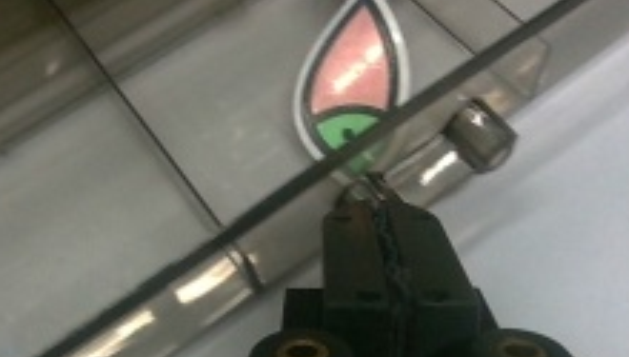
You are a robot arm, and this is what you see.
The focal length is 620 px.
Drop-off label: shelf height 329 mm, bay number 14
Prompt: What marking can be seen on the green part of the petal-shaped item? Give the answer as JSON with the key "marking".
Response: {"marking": "small dark spot"}

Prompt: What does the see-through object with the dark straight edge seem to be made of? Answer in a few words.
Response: Clear plastic

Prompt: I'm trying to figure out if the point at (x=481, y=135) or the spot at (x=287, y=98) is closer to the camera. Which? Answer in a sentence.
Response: From the camera's viewpoint, the closer of the point at (x=481, y=135) and the spot at (x=287, y=98) is the point at (x=481, y=135).

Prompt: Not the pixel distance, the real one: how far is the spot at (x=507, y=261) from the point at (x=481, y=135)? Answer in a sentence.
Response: Taking depth into account, the spot at (x=507, y=261) and the point at (x=481, y=135) are 2.6 cm apart.

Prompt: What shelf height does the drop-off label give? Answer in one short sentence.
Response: The label gives a shelf height of 329 mm.

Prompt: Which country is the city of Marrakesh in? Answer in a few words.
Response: Morocco

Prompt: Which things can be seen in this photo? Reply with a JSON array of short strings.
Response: ["black gripper", "pink and green petal-shaped object", "clear plastic panel or container", "pale surface"]

